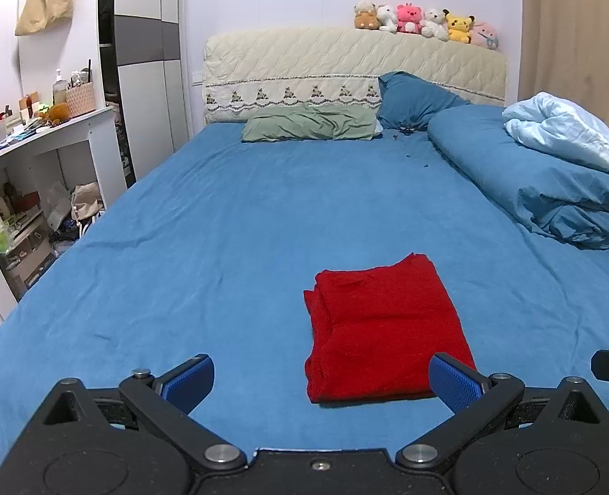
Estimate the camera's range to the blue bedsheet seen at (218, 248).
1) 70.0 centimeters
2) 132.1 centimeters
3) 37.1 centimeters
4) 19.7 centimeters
1
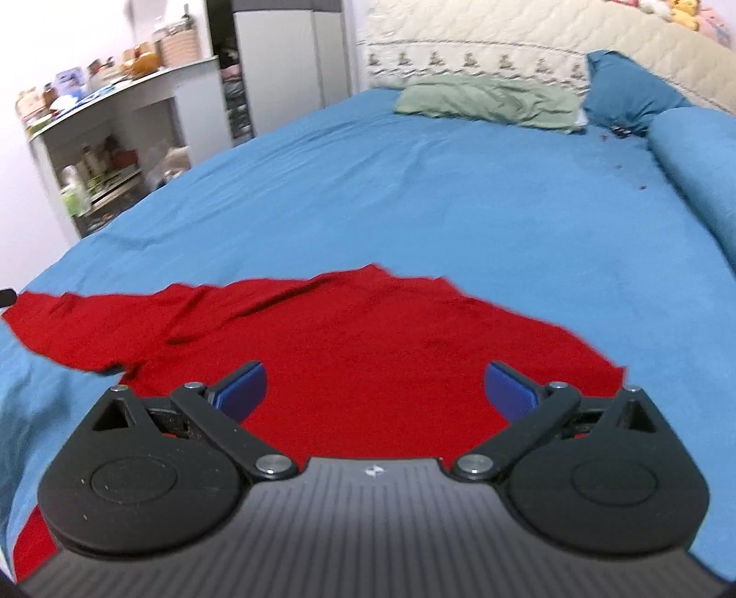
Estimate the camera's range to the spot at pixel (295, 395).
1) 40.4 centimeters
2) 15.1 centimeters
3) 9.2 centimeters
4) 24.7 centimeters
4
